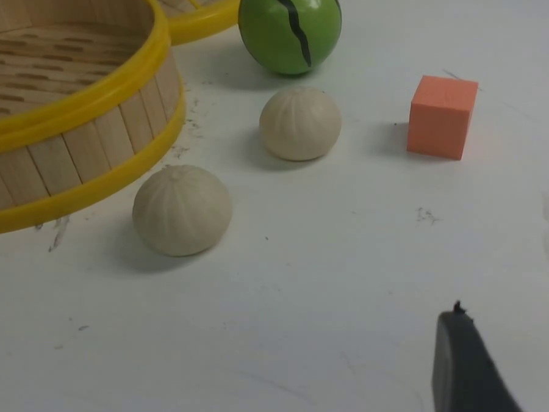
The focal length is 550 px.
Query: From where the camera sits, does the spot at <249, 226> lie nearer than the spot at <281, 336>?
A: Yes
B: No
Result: B
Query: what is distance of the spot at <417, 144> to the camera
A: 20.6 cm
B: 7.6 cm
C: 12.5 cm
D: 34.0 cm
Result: D
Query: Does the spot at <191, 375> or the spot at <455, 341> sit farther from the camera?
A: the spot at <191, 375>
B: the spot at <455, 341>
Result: A
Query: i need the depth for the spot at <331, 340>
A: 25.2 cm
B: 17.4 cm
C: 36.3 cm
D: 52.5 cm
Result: A
